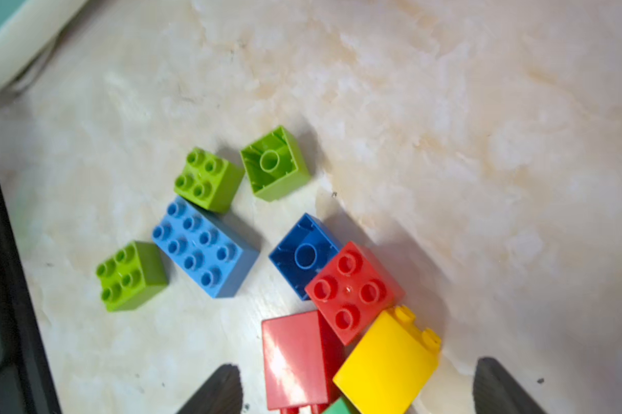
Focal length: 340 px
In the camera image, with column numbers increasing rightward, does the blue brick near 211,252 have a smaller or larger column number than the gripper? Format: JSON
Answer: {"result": "smaller"}
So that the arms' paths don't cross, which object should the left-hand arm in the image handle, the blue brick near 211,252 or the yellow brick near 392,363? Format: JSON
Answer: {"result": "the blue brick"}
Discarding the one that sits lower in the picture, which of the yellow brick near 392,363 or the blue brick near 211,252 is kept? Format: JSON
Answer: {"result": "the blue brick"}
